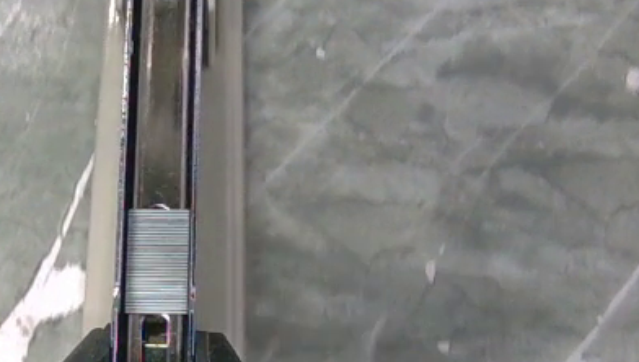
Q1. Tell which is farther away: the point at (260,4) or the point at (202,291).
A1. The point at (260,4)

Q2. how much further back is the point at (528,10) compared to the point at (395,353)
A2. About 2.7 centimetres

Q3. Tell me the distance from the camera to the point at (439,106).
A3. About 18.1 centimetres

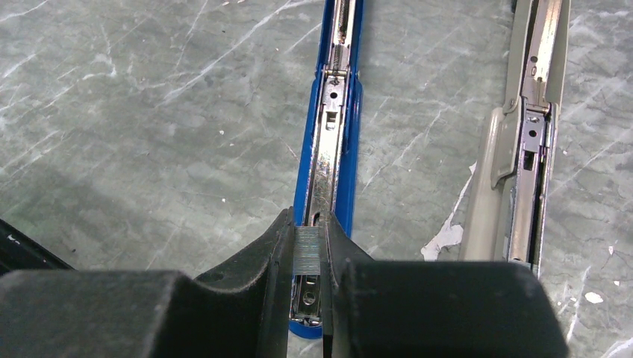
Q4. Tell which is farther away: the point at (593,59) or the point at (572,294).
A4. The point at (593,59)

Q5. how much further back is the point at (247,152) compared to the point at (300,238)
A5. About 6.6 centimetres

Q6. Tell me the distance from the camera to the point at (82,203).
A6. About 20.5 centimetres

